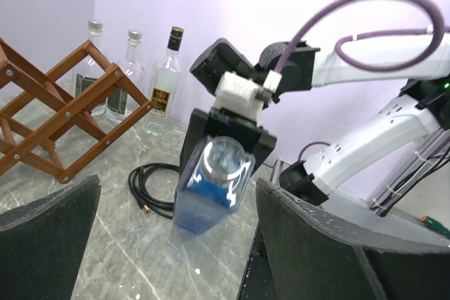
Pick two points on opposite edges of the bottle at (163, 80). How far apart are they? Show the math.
Real span ≈ 28.2 cm
Opposite edges: (153, 134), (175, 26)
Span in the image = √((175 − 153)² + (134 − 26)²) = 110 px
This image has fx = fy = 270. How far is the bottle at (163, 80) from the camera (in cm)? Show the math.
Depth = focal length × real span ÷ span in the image = 270 × 28.2 ÷ 110 = 69.2 cm
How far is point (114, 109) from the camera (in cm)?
72.6
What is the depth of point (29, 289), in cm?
8.5
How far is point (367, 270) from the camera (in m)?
0.056
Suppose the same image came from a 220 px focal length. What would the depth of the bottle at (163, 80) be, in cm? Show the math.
Depth = focal length × real span ÷ span in the image = 220 × 28.2 ÷ 110 = 56.4 cm
